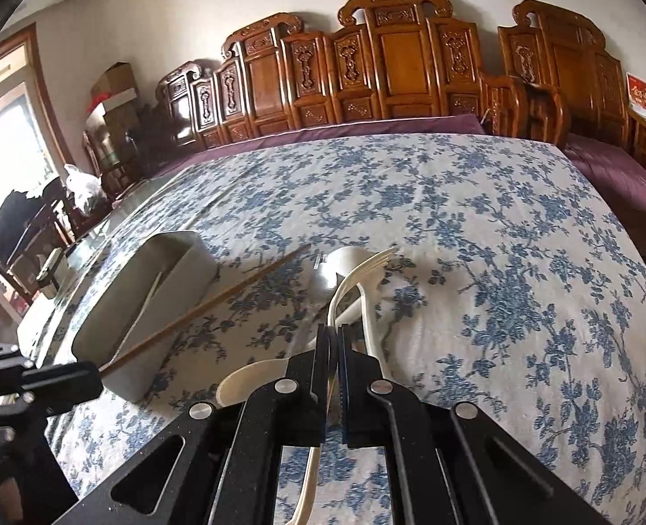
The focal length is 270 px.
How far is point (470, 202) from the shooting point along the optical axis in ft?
1.001

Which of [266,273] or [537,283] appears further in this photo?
[266,273]

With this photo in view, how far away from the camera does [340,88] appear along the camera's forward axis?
107.0cm

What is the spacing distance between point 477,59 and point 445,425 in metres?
1.292

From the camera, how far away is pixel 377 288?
241 mm

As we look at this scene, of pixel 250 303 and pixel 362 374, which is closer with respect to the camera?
pixel 362 374

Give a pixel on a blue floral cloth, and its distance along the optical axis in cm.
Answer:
(489, 242), 24.9 cm

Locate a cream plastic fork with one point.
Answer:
(357, 273)

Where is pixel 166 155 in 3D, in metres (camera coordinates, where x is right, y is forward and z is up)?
(-1.158, 1.652, 0.786)

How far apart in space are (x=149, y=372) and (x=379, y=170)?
1.395ft

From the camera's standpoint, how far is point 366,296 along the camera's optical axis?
0.221 meters

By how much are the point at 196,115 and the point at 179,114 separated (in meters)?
0.190

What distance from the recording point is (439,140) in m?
0.483

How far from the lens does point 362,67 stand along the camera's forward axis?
0.983 m

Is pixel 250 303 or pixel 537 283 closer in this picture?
pixel 537 283

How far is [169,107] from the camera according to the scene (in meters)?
1.462

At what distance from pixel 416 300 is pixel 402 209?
0.143m

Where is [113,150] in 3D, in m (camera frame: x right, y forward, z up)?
(-1.511, 1.393, 0.806)

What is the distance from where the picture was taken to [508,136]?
57.3 cm
